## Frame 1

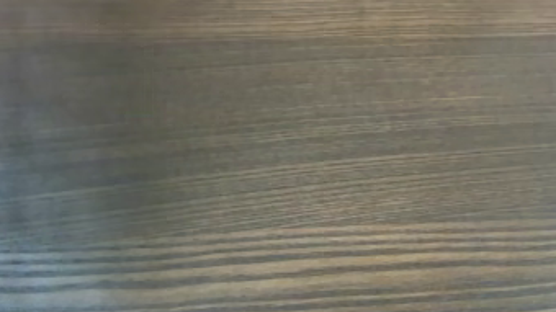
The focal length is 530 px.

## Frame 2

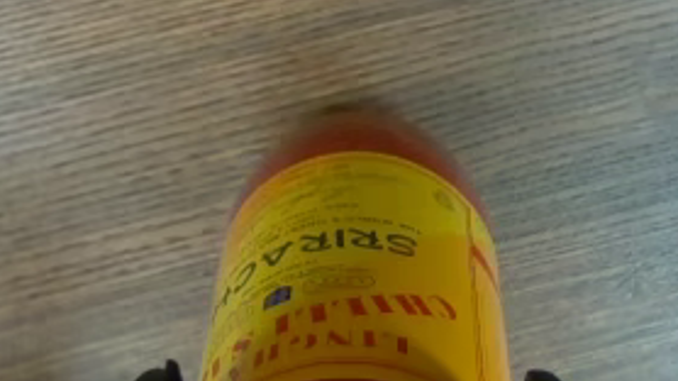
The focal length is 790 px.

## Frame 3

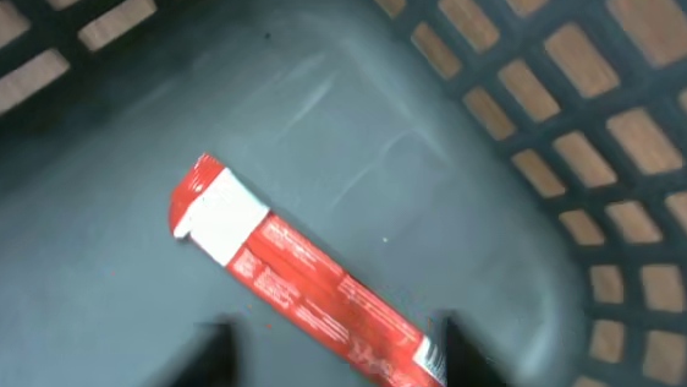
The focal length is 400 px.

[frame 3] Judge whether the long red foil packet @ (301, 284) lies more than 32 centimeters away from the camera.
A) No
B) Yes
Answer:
A
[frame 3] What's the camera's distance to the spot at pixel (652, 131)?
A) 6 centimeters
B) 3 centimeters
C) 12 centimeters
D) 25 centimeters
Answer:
C
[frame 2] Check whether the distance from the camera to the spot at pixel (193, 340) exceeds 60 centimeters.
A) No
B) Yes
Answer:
A
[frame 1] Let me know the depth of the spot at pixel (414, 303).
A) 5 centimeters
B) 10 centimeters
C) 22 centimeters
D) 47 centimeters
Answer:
C
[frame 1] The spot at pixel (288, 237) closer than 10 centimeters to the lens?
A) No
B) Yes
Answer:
A
